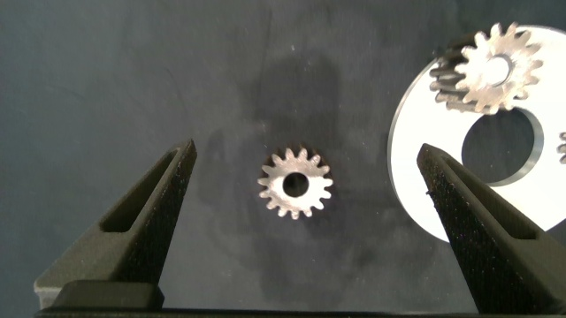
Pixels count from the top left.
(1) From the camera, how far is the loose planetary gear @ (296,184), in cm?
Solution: 18.2 cm
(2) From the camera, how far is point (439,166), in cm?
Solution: 10.5 cm
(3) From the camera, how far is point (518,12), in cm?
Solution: 16.7 cm
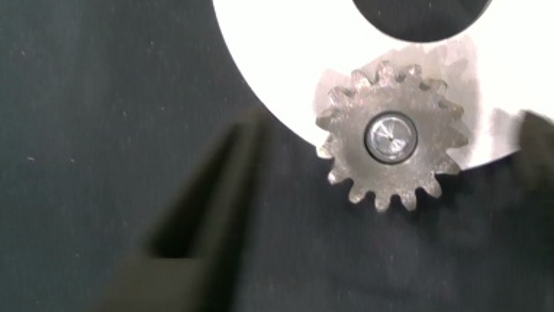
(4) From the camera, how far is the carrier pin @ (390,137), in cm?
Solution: 12.2 cm
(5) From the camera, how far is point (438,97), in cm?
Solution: 11.9 cm
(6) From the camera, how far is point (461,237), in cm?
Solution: 16.5 cm
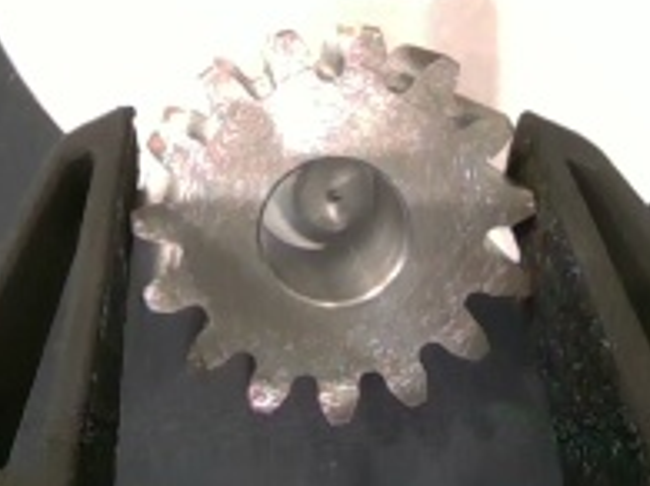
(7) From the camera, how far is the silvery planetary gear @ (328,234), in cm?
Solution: 11.6 cm
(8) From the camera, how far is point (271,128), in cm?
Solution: 11.1 cm
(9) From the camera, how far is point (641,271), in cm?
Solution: 10.1 cm
